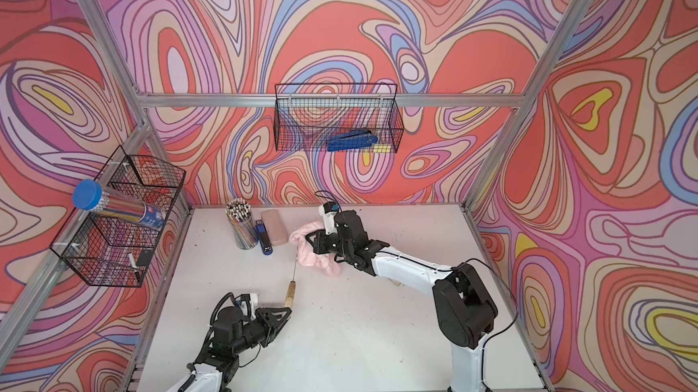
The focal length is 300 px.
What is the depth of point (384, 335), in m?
0.890
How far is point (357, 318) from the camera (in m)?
0.922
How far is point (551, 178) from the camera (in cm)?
82.3
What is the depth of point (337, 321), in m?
0.914
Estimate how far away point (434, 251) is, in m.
1.079
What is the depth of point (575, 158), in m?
0.747
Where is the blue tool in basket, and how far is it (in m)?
(365, 139), 0.874 m
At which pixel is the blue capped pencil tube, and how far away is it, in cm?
(89, 195), 63.4 cm
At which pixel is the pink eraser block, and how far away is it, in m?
(277, 236), 1.102 m
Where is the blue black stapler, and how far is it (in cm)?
(263, 235), 108.2 cm
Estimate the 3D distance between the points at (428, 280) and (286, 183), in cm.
77.2
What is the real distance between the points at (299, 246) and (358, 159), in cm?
43.4
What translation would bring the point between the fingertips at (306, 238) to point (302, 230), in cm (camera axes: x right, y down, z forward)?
-1.2, -2.5, -2.1
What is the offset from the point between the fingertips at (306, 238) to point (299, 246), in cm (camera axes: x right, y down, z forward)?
-2.2, 2.4, -1.3
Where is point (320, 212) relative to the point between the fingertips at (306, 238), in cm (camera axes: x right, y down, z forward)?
4.1, -7.4, -6.8
